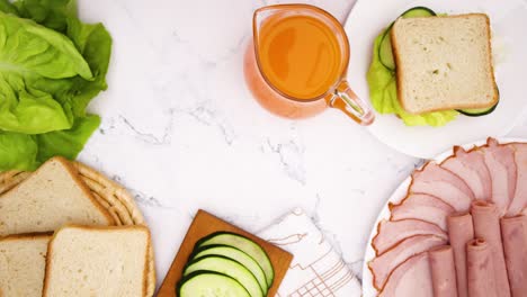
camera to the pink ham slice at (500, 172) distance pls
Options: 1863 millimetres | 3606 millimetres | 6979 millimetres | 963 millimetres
963 millimetres
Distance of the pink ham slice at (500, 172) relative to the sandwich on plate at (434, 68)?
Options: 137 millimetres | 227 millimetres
137 millimetres
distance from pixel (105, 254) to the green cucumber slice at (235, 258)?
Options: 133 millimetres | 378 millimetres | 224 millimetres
133 millimetres
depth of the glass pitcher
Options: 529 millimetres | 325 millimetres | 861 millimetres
861 millimetres
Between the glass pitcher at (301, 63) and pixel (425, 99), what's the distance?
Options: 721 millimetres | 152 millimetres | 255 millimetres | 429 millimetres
152 millimetres
